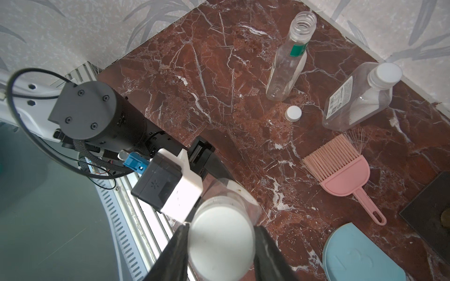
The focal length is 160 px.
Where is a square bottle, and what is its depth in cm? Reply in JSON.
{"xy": [357, 97], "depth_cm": 30.1}
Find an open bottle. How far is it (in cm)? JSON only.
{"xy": [287, 68], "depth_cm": 33.2}
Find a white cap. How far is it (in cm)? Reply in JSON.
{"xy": [221, 242], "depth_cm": 9.0}
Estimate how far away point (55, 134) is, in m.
0.205
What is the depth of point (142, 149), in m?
0.207
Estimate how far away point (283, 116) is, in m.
0.436
